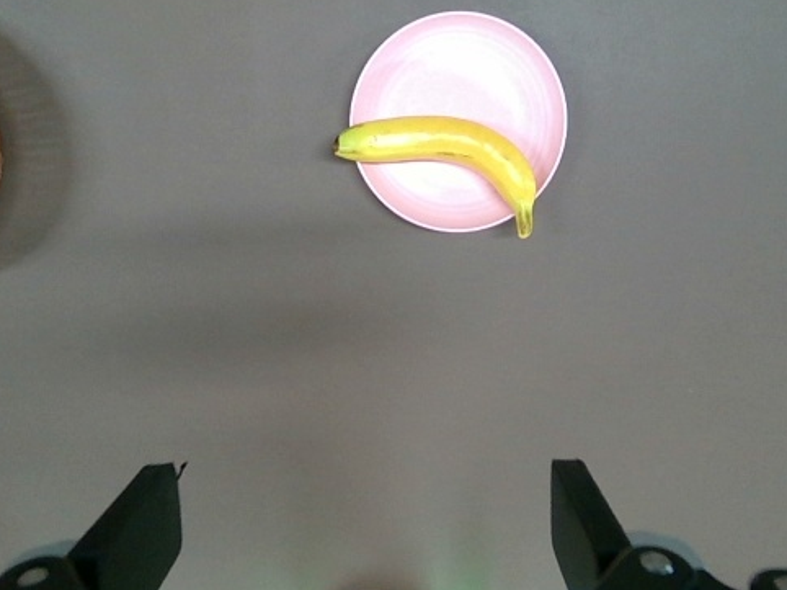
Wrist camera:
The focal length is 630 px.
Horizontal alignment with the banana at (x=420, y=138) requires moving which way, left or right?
right
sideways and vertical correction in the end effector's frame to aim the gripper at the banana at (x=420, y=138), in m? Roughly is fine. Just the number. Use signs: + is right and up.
[0.03, 0.11]
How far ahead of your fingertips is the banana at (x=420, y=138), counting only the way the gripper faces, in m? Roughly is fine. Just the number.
0.41
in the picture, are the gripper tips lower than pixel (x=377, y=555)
no
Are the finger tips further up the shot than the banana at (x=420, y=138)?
no
